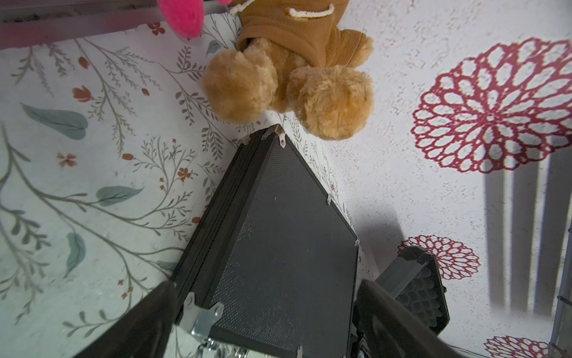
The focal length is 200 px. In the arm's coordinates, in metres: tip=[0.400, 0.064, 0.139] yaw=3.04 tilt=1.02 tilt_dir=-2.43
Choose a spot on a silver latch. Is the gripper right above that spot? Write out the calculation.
Silver latch: pixel (199, 318)
Where the gripper would land: (165, 258)
Error right in the image ~ 0.002 m
Error up in the image ~ -0.029 m
Image right, in the arm's axes = (cos(yaw), sin(yaw)) = (cos(3.04), sin(3.04)) = (-0.995, 0.101)
Image up, in the arm's axes = (-sin(yaw), cos(yaw)) = (-0.101, -0.995)
Move = error right * image right + error up * image up = 0.002 * (-0.995, 0.101) + (-0.029) * (-0.101, -0.995) = (0.001, 0.029) m
New position = tip + move = (0.400, 0.064) + (0.001, 0.029) = (0.401, 0.093) m
Length of the move = sqrt(0.001**2 + 0.029**2) = 0.029 m
Lined up (within 0.02 m)? 0.029 >= 0.02, so no
